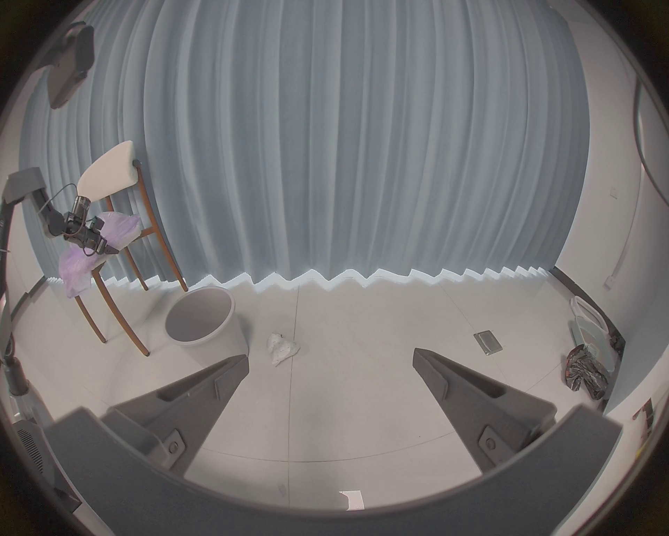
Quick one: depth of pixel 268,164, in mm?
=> 617
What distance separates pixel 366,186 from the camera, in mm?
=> 690
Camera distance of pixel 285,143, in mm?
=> 559
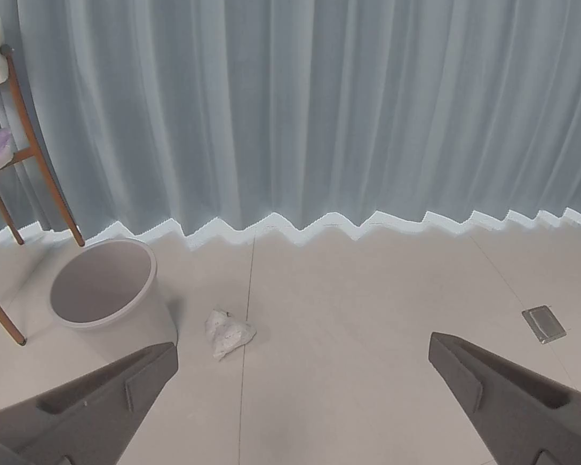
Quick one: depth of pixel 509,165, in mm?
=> 769
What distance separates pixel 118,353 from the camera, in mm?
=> 455
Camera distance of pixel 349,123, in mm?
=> 719
